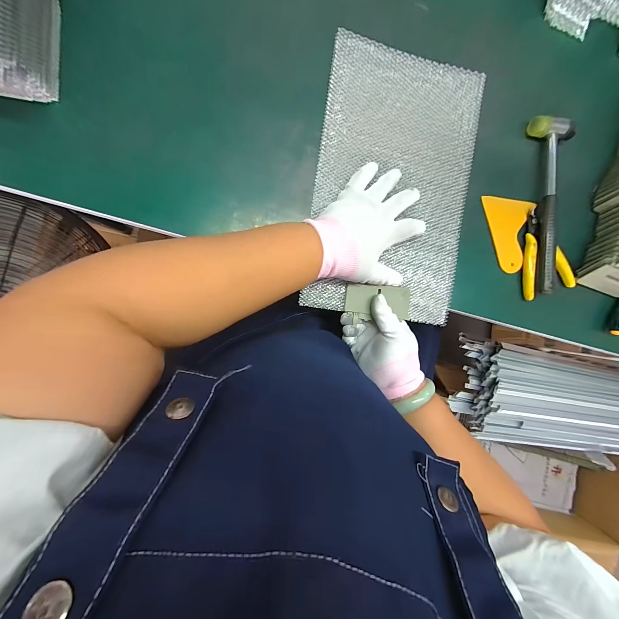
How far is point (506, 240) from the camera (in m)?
0.373
